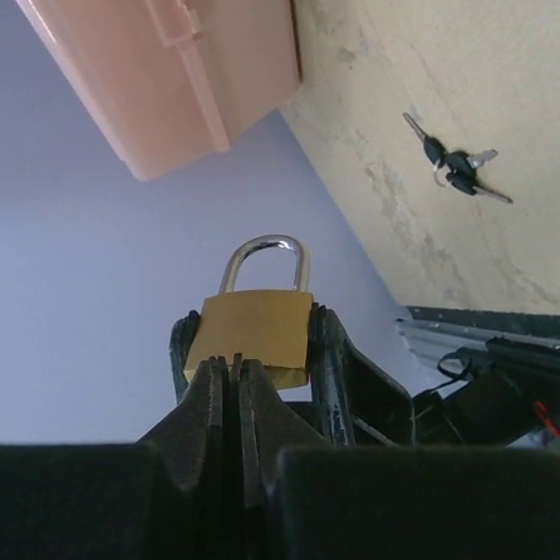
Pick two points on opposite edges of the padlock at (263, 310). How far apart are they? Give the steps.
Actual size ~ 3.4 cm
Endpoints: (203, 305), (309, 314)
Apparent size = sqrt((309 - 203)**2 + (314 - 305)**2) = 106 px
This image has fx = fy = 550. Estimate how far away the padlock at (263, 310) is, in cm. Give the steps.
Distance from the camera = focal length * actual size / apparent size = 550 * 3.4 / 106 = 17.6 cm
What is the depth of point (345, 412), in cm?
16.3
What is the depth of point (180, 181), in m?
0.784
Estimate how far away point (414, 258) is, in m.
0.587
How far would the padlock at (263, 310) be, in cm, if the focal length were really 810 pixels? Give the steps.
Distance from the camera = focal length * actual size / apparent size = 810 * 3.4 / 106 = 26.0 cm
